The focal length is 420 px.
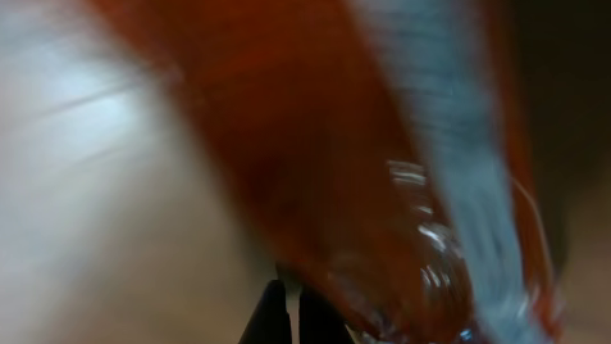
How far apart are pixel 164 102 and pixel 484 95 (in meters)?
0.06

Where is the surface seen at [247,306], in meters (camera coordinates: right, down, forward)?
(-0.015, 0.034, 0.107)

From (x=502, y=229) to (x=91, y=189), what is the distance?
88mm

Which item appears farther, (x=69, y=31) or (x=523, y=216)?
(x=523, y=216)

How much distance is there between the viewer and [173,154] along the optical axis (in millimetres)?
77

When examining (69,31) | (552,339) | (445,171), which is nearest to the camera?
(69,31)

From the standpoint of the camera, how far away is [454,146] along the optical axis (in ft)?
0.27

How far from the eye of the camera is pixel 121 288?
10.0cm

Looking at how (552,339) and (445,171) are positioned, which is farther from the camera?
(552,339)

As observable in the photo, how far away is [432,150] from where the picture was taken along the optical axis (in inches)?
3.30

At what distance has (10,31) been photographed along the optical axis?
61mm

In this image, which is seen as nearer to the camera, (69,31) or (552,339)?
(69,31)

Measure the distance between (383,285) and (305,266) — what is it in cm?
2.1

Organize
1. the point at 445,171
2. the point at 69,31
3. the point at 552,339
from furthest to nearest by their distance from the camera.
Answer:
the point at 552,339
the point at 445,171
the point at 69,31

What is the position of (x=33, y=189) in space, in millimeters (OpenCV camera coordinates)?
(-54, 3, 80)

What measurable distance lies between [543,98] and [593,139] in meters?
0.01

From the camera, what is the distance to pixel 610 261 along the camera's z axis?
0.336 ft

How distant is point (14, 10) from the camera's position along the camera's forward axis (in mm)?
59

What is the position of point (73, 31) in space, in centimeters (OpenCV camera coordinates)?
(-3.6, -2.2, 6.2)

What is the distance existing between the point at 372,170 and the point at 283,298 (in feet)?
0.10

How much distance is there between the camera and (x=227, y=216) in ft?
0.29

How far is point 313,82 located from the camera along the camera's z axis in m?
0.08
